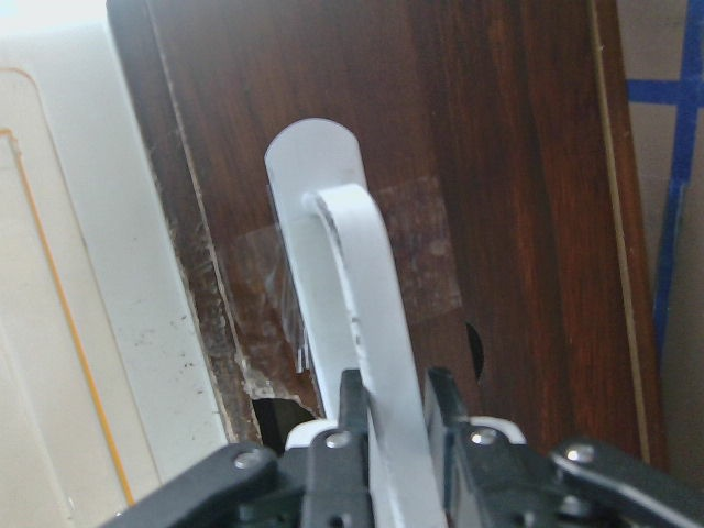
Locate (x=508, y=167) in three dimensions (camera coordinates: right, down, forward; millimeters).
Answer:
(64, -40, 222)

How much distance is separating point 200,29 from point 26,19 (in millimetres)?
56

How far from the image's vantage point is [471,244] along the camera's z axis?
222 millimetres

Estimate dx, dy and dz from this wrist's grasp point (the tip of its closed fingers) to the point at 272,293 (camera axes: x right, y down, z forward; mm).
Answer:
(-45, -27, 37)

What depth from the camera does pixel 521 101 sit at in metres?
0.219

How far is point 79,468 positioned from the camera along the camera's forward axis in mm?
194

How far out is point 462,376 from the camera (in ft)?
0.749

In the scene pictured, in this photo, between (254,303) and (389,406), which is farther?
(254,303)

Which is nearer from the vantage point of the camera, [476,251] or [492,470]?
[492,470]

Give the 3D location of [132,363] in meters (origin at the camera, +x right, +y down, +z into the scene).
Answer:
(-0.086, 0.038, 0.194)

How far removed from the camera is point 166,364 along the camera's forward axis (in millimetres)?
197

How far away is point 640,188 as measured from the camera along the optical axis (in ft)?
0.774

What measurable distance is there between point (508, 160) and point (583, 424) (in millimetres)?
132

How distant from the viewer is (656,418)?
0.256 m

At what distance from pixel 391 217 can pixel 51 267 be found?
0.127 m

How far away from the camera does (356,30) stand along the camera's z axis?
0.197 meters

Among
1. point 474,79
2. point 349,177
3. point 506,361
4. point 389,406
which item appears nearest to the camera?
point 389,406

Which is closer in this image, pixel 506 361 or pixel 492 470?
pixel 492 470

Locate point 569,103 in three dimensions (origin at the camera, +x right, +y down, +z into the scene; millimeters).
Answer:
(91, -69, 224)

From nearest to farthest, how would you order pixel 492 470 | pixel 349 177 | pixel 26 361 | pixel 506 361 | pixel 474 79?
pixel 492 470 → pixel 349 177 → pixel 26 361 → pixel 474 79 → pixel 506 361

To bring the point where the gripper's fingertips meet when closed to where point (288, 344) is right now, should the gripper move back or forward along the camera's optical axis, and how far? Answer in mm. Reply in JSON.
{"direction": "forward", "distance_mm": 40}

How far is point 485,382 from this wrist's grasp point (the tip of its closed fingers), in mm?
87

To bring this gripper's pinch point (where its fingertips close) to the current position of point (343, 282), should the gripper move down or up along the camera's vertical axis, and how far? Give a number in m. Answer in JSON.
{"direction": "up", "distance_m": 0.033}

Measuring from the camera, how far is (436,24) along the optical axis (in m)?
0.205

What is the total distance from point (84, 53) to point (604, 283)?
0.762 ft

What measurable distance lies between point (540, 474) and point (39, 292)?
17.4cm

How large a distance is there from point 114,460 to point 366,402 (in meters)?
0.122
